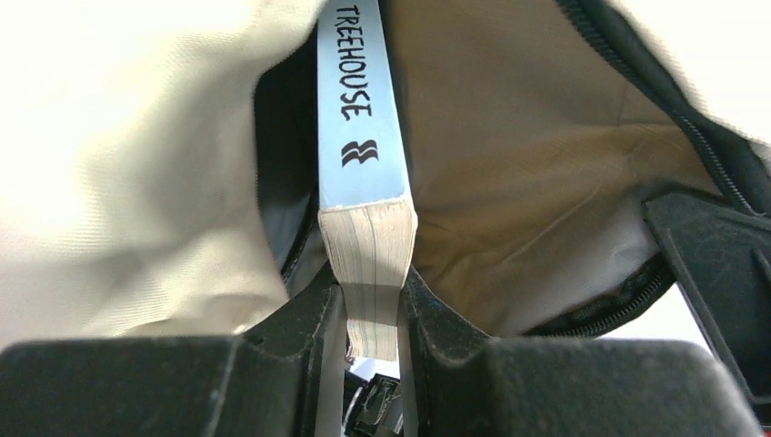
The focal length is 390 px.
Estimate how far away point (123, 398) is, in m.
0.030
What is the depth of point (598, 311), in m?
0.155
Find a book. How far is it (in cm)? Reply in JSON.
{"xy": [359, 137], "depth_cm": 9.6}
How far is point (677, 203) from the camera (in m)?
0.136
